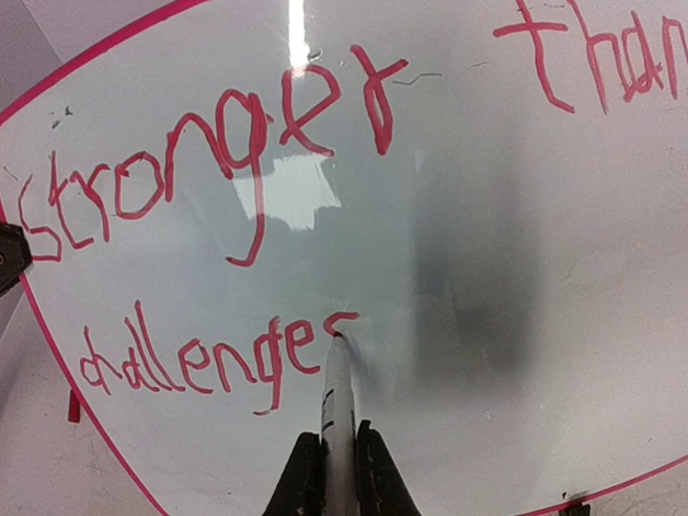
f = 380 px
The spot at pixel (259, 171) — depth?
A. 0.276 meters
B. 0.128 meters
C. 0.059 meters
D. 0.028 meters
B. 0.128 meters
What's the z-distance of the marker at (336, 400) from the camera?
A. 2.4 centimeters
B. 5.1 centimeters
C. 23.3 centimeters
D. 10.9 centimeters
D. 10.9 centimeters
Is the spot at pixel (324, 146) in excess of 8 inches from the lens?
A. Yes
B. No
B. No
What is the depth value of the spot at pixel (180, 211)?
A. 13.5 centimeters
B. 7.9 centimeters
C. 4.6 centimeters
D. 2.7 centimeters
A. 13.5 centimeters
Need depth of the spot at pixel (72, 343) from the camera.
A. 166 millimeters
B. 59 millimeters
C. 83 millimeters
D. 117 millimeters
A. 166 millimeters
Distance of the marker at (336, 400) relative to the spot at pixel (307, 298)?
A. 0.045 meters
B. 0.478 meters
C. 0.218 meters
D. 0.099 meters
A. 0.045 meters
